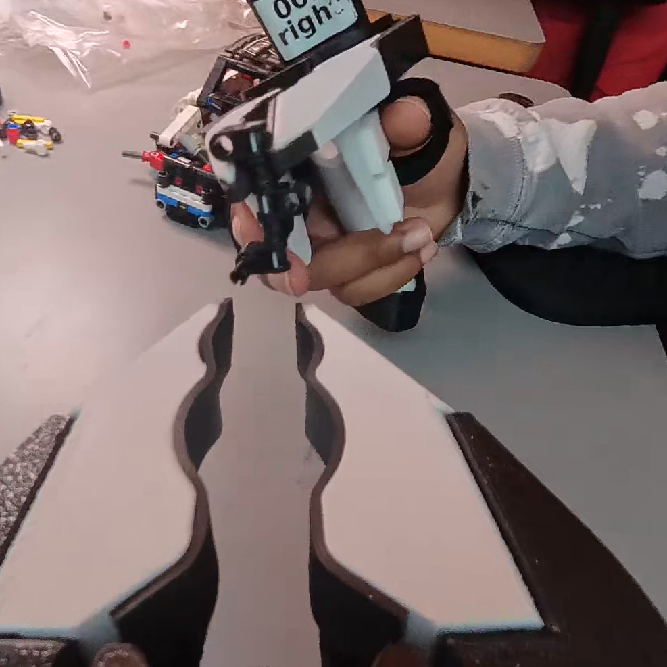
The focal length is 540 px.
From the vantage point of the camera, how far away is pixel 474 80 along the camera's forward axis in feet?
2.05

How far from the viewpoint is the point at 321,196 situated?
0.833 ft

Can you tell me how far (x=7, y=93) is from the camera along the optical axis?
1.401 feet

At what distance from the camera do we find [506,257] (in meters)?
0.36

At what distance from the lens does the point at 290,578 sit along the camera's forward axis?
20.3cm

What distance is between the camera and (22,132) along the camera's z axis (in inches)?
15.07

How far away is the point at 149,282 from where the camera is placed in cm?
30.4

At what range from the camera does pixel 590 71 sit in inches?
41.27
